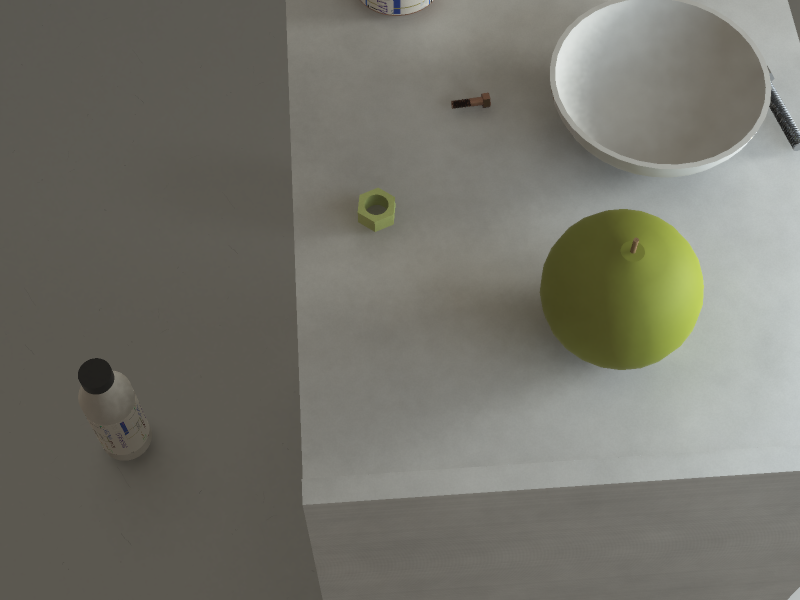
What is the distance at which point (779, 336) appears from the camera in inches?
25.53

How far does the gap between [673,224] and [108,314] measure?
0.79 m

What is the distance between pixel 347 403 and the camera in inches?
24.86

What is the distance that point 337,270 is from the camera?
0.67m

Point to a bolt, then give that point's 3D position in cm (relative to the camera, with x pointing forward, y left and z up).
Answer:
(473, 102), at (71.4, -4.2, 11.2)

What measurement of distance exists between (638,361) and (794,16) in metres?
1.05

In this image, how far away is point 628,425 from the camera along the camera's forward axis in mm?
625

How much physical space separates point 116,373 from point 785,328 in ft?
2.25

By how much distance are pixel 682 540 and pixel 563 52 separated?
10.96 inches

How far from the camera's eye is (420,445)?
2.035 feet

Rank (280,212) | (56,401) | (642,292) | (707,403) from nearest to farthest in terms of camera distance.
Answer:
(642,292) < (707,403) < (56,401) < (280,212)

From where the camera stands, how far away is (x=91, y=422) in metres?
1.17

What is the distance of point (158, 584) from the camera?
1.18 m

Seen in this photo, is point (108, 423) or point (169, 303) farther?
point (169, 303)

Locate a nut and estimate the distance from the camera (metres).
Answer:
[372,200], 0.683 metres

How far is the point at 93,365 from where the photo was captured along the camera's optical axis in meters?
1.13

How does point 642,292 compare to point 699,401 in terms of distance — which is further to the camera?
point 699,401

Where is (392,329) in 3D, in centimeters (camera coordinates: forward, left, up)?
(65.1, 0.4, -1.5)

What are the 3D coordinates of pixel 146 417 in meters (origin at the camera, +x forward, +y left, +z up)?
(1.266, 0.254, -0.118)
